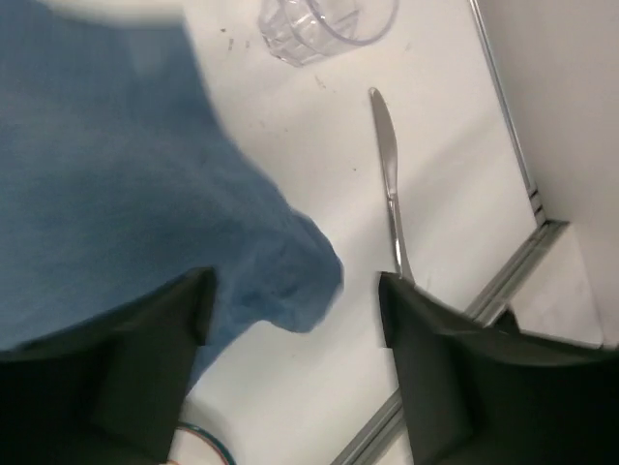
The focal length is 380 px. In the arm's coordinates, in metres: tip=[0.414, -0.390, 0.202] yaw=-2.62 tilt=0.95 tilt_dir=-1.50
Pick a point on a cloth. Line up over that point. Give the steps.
Cloth: at (128, 191)
Spot straight below the gripper: (188, 244)
Error right in the picture ≈ -0.044 m
Error up in the picture ≈ 0.040 m
Picture right, in the arm's axes = (cos(yaw), sin(yaw)) = (cos(-2.62), sin(-2.62)) = (-0.867, -0.498)
Picture up, in the arm's axes = (-sin(yaw), cos(yaw)) = (0.498, -0.867)
Move = error right * picture right + error up * picture up = -0.044 * (-0.867, -0.498) + 0.040 * (0.498, -0.867) = (0.058, -0.013) m
New position = tip + move = (0.414, -0.390) + (0.058, -0.013) = (0.472, -0.403) m
Distance to move = sqrt(0.058^2 + (-0.013)^2) = 0.059 m
Lined up before the move (within 0.02 m)? 0.059 >= 0.02, so no
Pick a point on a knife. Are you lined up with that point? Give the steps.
Knife: at (385, 135)
Spot straight below the gripper: (188, 244)
Error right in the picture ≈ 0.203 m
Error up in the picture ≈ 0.106 m
Picture right, in the arm's axes = (cos(yaw), sin(yaw)) = (cos(-2.62), sin(-2.62)) = (-0.867, -0.498)
Picture up, in the arm's axes = (-sin(yaw), cos(yaw)) = (0.498, -0.867)
Move = error right * picture right + error up * picture up = 0.203 * (-0.867, -0.498) + 0.106 * (0.498, -0.867) = (-0.123, -0.193) m
New position = tip + move = (0.414, -0.390) + (-0.123, -0.193) = (0.291, -0.583) m
Distance to move = sqrt((-0.123)^2 + (-0.193)^2) = 0.229 m
Lined up (within 0.02 m)? 0.229 >= 0.02, so no
